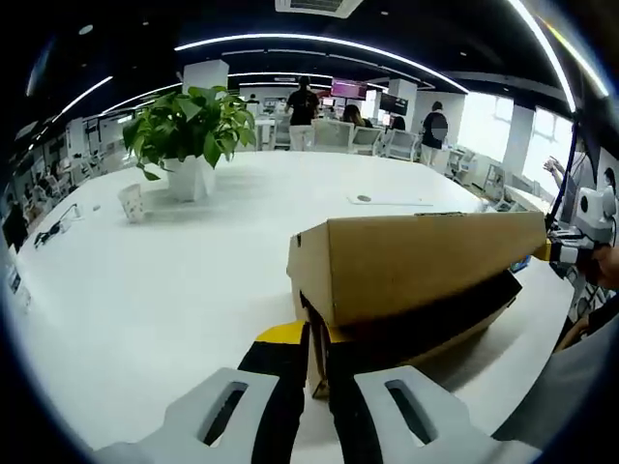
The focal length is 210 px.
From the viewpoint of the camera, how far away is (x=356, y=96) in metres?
2.840

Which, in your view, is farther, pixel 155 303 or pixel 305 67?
pixel 305 67

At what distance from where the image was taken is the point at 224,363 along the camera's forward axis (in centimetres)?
17.1

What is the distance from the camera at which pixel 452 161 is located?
11.979 feet

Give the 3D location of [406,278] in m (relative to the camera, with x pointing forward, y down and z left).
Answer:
(0.087, 0.023, -0.042)

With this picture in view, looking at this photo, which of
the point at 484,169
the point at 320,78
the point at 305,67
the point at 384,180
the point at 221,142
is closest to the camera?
the point at 221,142

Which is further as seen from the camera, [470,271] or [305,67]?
[305,67]

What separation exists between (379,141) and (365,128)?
0.731 m

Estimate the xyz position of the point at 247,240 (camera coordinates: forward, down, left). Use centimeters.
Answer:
(35.9, 1.9, 12.8)

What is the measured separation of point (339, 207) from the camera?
19.61 inches

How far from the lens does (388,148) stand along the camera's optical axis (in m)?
2.963

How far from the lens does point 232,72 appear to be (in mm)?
4677

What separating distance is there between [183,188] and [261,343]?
0.507 m

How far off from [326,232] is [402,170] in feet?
3.160

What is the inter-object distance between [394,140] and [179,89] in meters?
5.504

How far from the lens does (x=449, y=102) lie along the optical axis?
4.195 m

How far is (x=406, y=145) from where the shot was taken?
2937 mm
